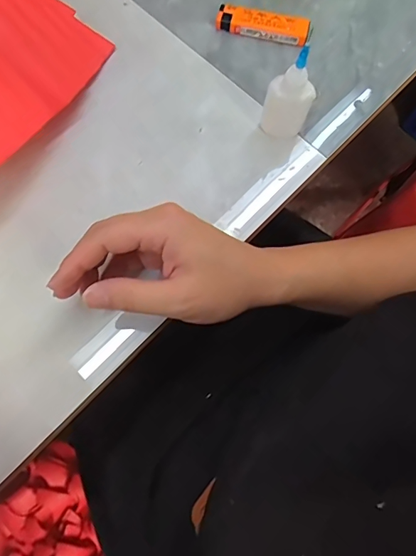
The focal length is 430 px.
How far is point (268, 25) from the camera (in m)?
0.36
